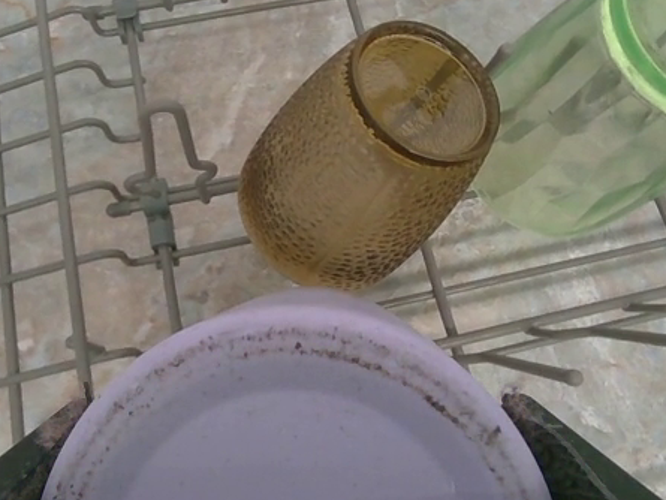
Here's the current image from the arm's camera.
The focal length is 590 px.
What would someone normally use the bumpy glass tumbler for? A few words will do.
Drinking beverages

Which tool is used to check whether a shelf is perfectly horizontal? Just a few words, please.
A spirit level

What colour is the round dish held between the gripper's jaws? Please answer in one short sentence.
The round dish is pale purple.

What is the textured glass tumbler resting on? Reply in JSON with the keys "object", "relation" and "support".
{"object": "textured glass tumbler", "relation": "on", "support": "wire rack"}

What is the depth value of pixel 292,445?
3 inches

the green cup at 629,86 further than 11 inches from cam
nope

